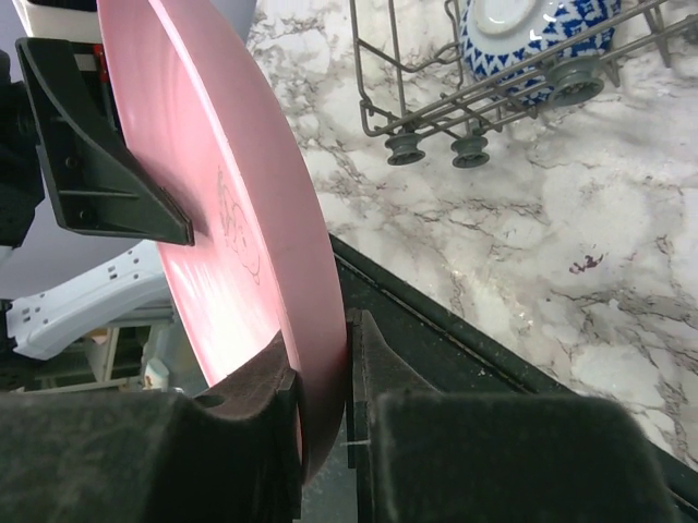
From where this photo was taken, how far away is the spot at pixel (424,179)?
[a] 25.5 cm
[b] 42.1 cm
[b] 42.1 cm
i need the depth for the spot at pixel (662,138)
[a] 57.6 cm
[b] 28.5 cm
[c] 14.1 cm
[b] 28.5 cm
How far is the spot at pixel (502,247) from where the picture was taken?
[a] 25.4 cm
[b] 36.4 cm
[b] 36.4 cm
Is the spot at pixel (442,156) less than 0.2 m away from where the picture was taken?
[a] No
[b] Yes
[a] No
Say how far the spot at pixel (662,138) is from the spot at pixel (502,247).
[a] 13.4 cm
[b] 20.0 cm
[a] 13.4 cm
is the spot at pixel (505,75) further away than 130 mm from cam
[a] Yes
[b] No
[a] Yes
